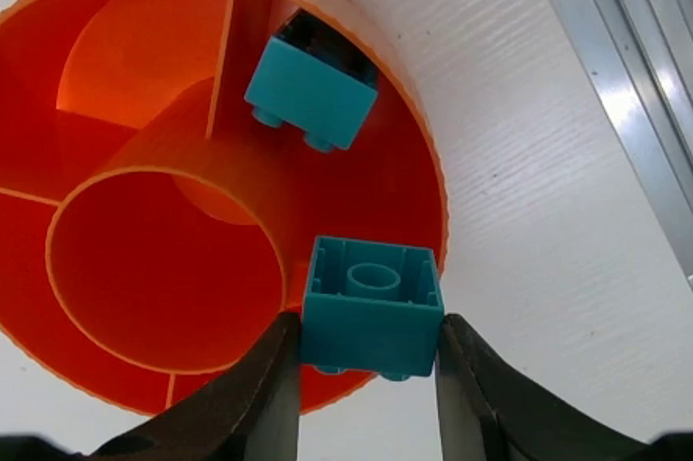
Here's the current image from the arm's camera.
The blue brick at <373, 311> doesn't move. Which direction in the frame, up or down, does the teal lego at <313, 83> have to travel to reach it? down
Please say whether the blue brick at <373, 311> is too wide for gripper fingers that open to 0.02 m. yep
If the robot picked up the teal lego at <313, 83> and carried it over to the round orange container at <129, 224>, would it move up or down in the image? down
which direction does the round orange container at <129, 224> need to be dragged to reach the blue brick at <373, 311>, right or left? right
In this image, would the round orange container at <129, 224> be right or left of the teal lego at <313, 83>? left
